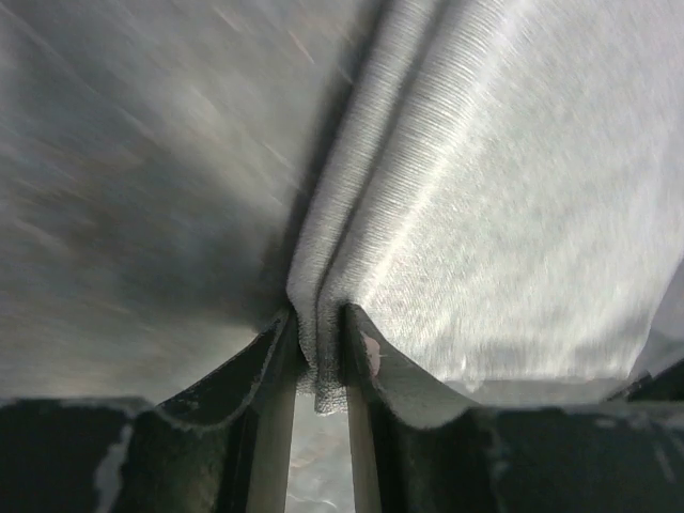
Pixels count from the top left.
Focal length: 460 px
Going straight from the napkin located at column 506, row 192 to pixel column 213, row 218 covers 110 millimeters.
Going straight from pixel column 37, row 429 to pixel column 662, row 82 covers 243 millimeters.
Going straight from pixel column 11, row 317 to pixel column 588, row 343 covers 288 millimeters.
Going straight from pixel column 191, row 27 to pixel column 483, row 77 covers 85 millimeters.
Taking pixel column 11, row 317 as the reference, the napkin located at column 506, row 192 is farther away by 70 millimeters.
